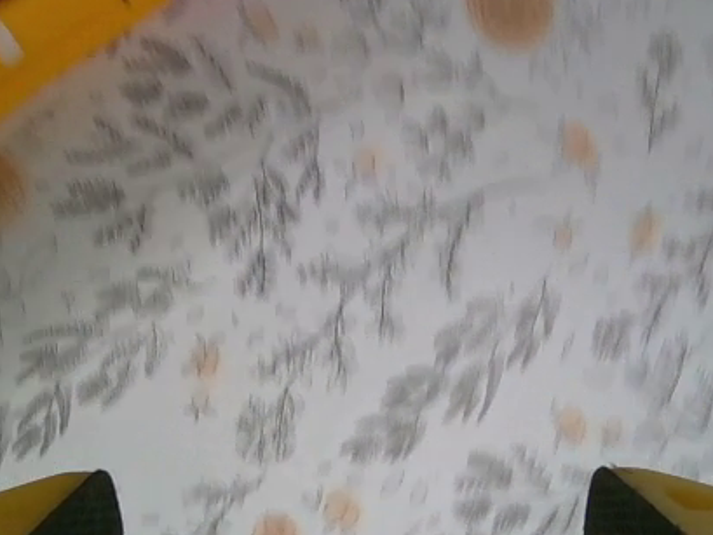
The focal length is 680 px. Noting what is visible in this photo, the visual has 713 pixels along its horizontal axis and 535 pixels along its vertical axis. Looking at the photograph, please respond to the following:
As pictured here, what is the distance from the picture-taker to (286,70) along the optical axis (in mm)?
262

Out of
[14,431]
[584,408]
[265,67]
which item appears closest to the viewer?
[14,431]

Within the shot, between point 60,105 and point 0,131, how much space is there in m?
0.022

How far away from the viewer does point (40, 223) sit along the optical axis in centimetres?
23.6

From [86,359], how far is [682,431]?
0.242 metres

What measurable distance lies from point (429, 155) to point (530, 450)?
0.408ft

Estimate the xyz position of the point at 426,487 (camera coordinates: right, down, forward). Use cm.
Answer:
(2.6, 8.4, 26.2)

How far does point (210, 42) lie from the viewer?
0.256 metres

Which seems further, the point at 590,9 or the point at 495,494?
the point at 590,9

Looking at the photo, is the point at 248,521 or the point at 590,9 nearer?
the point at 248,521

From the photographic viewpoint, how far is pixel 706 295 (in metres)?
0.299

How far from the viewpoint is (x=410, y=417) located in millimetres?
263

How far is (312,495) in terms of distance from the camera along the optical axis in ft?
0.824

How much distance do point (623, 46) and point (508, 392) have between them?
161mm

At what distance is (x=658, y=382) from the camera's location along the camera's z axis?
28.9 cm

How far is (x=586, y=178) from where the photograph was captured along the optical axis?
29.0 cm

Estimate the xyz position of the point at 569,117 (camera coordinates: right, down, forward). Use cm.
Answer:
(9.1, -6.4, 29.0)

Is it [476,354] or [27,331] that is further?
[476,354]

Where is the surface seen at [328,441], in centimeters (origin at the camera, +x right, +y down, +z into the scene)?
(-1.1, 6.5, 25.4)

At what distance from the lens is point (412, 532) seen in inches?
10.20

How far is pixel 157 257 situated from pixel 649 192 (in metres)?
0.208

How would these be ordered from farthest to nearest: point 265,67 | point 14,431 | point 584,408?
1. point 584,408
2. point 265,67
3. point 14,431

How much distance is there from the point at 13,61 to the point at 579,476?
0.841 feet
